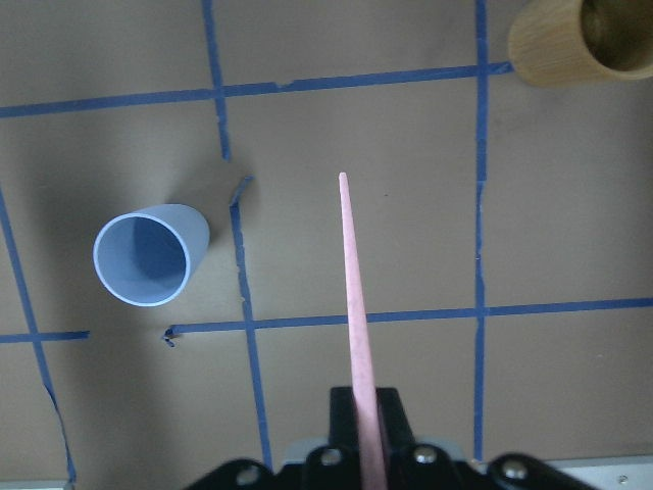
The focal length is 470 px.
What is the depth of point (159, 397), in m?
0.537
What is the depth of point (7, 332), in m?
0.522
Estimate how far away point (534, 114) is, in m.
0.443
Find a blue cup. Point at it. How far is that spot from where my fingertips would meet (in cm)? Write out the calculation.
Where the fingertips would meet: pixel (364, 419), depth ≈ 16.0 cm
Blue cup: pixel (148, 250), depth ≈ 45.8 cm
Forward = object depth - fingertip depth = 45.8 - 16.0 = 29.8 cm
Right of the fingertips ≈ -18.9 cm
Down from the fingertips ≈ -5.2 cm
Straight-line distance = √(forward² + right² + down²) = √(29.8² + (-18.9)² + (-5.2)²) = 35.7 cm
